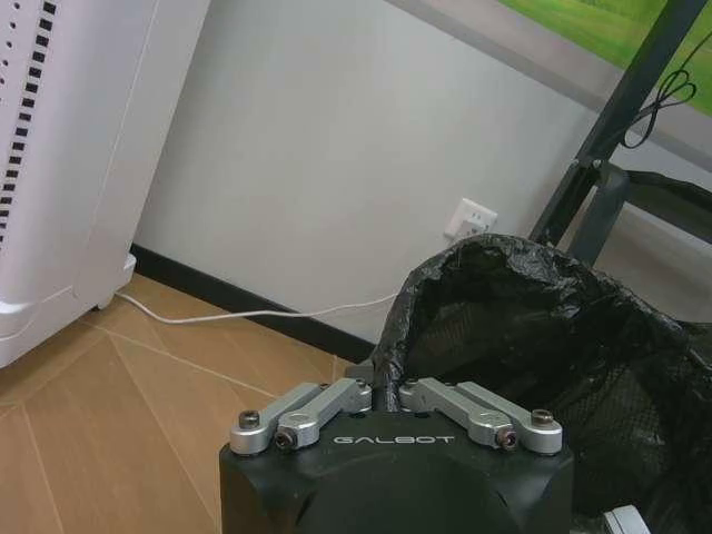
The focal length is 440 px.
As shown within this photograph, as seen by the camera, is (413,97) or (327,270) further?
(327,270)

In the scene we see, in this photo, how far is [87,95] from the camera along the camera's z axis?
0.421m

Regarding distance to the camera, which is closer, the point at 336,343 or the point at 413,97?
the point at 413,97

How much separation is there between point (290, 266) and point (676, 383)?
2.489 feet

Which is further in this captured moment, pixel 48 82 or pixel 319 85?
pixel 319 85

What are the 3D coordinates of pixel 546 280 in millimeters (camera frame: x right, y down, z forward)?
(107, 4, 248)

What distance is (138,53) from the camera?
0.479 meters

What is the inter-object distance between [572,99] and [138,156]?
0.776 metres

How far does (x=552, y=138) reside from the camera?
861 mm

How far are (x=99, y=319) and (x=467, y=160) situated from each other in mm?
736

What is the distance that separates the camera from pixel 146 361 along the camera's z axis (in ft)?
2.283

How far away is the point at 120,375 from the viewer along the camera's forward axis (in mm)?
642

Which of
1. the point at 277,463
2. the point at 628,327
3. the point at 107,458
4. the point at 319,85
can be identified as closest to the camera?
the point at 277,463

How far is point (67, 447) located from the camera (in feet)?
1.632

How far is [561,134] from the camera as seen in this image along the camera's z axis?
859 millimetres

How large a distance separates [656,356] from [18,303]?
582 millimetres

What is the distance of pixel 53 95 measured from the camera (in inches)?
15.62

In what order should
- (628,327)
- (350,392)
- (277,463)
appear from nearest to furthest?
(277,463) → (350,392) → (628,327)

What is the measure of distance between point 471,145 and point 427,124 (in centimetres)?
9.6

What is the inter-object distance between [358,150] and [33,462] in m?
0.689

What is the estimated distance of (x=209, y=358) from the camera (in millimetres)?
772

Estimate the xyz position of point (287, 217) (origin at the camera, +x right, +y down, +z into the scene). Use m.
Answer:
(-0.144, -0.114, 0.896)

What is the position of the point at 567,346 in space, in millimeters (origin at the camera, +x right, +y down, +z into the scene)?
(125, 44, 260)
